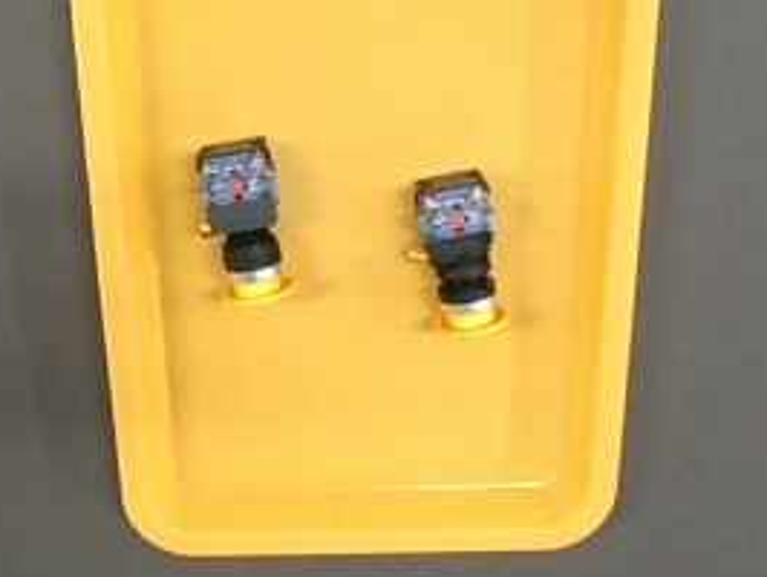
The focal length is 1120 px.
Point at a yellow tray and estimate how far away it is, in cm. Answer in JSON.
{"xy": [370, 434], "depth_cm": 61.8}
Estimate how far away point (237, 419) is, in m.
0.62
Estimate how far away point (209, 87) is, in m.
0.55
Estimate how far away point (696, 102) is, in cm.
54.6
